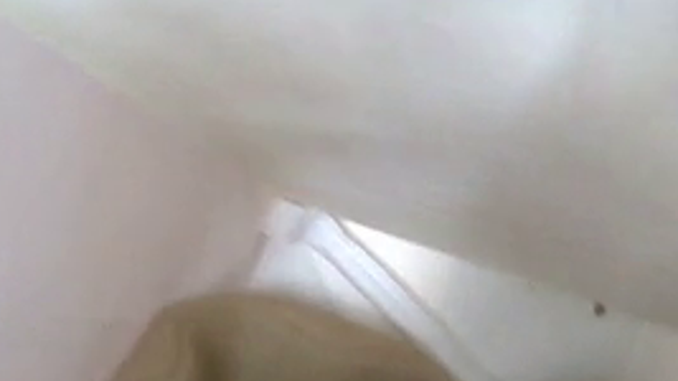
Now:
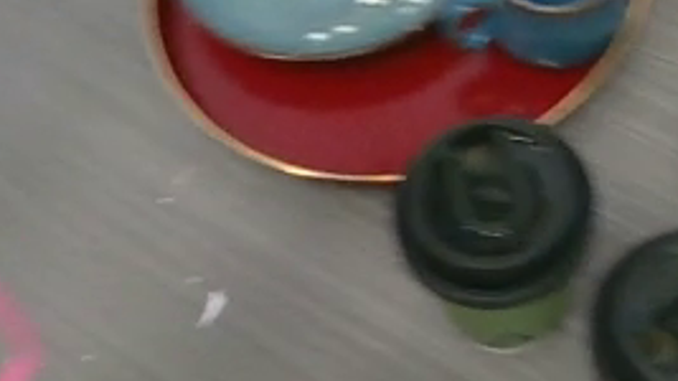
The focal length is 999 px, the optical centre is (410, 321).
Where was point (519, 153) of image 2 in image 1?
out of view
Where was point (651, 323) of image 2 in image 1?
out of view
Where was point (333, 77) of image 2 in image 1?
out of view
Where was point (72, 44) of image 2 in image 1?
out of view
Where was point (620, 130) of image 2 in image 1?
out of view
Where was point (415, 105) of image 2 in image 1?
out of view
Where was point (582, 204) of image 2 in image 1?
out of view
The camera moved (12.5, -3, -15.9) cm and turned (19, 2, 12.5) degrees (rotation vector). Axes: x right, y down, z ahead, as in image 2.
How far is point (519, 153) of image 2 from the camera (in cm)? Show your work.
Match in image 1: out of view, so can't triangulate
Depth by eye ~ 42.2 cm
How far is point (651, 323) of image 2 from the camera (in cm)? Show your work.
Match in image 1: out of view, so can't triangulate
Depth by eye ~ 39.0 cm
